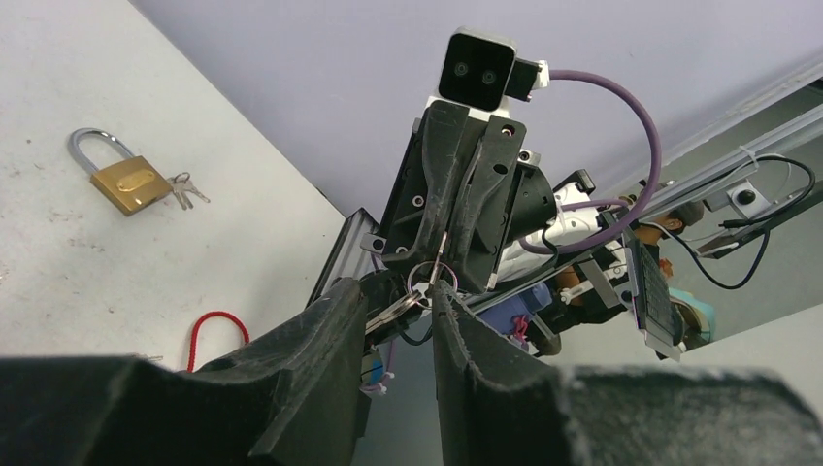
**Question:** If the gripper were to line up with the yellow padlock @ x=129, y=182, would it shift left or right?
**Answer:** left

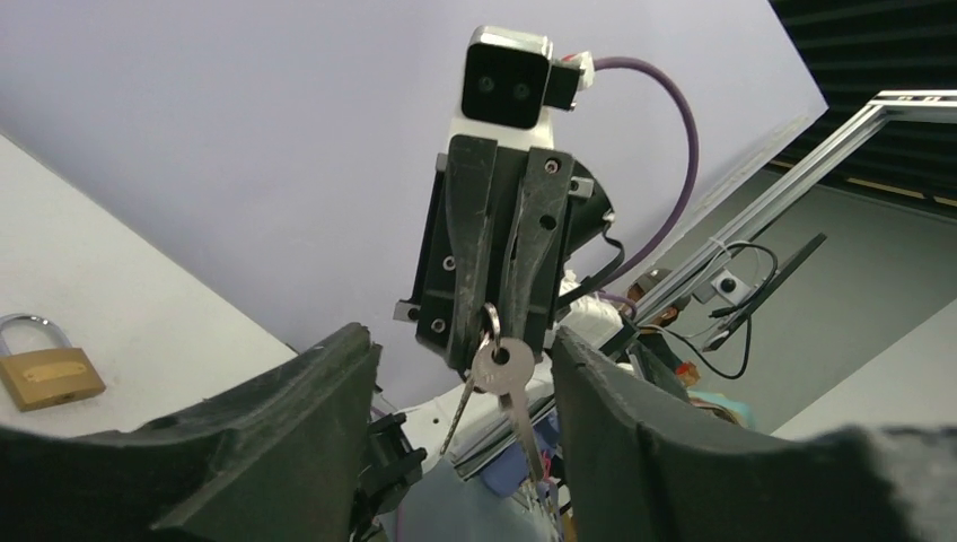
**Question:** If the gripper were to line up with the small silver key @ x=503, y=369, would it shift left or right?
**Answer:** right

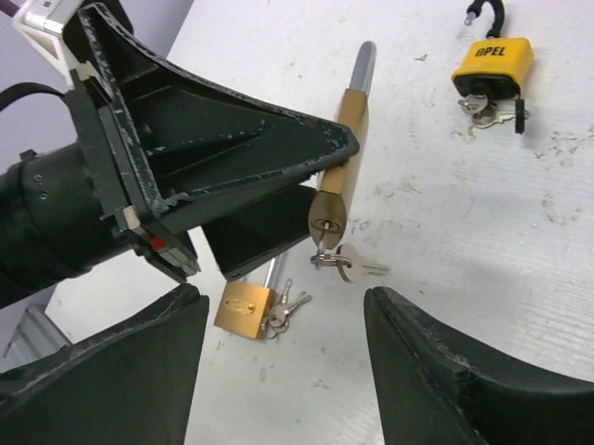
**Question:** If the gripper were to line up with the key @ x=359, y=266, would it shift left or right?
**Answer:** right

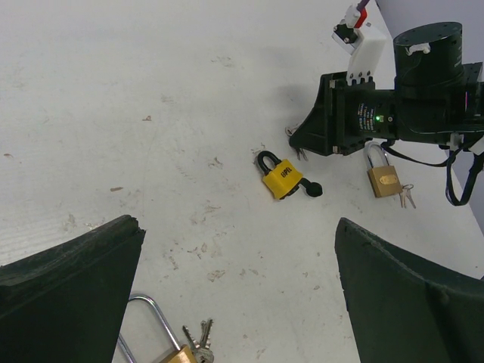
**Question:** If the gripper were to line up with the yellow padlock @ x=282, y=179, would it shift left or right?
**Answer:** right

